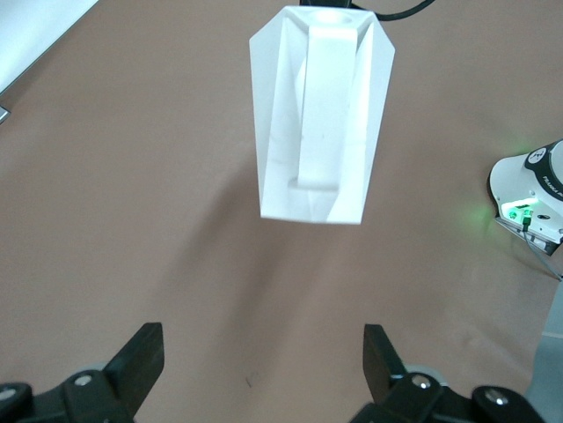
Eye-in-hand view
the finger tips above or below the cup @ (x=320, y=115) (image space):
below
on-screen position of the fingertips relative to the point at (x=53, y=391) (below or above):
above
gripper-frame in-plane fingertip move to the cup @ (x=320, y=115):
4 cm to the right; 13 cm up
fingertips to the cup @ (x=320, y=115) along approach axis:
9 cm
